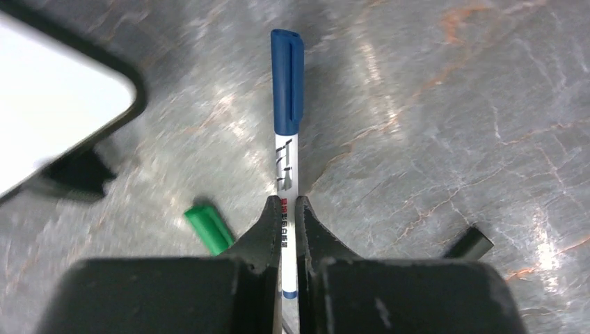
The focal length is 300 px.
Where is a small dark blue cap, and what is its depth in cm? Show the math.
Pixel: (285, 40)
Endpoints: (286, 31), (290, 135)
Apparent size = √((290 - 286)² + (135 - 31)²) = 104 px
Physical size ≈ 4.0 cm
Distance = focal length · physical size / apparent size = 300 · 4.0 / 104 = 11.5 cm
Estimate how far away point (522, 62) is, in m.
0.125
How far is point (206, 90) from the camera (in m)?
0.140
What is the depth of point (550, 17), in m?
0.117
